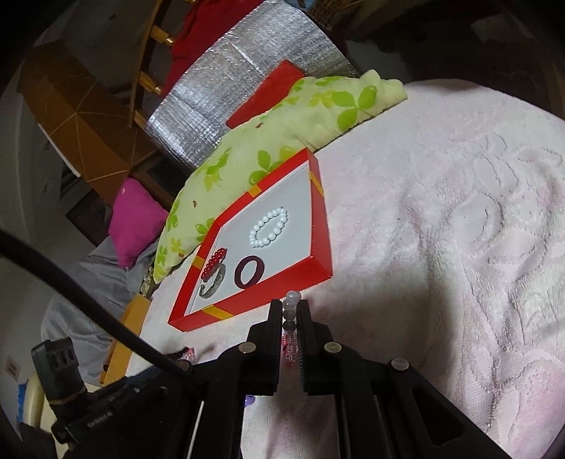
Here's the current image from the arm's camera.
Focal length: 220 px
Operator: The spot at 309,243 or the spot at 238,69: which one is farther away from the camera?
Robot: spot at 238,69
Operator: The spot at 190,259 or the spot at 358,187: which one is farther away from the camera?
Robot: spot at 190,259
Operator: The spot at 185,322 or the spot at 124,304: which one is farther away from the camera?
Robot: spot at 124,304
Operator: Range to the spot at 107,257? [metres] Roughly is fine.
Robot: 0.87
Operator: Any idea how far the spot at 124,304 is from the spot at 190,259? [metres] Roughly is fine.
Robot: 0.51
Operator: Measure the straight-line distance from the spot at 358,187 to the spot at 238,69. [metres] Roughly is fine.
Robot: 0.91
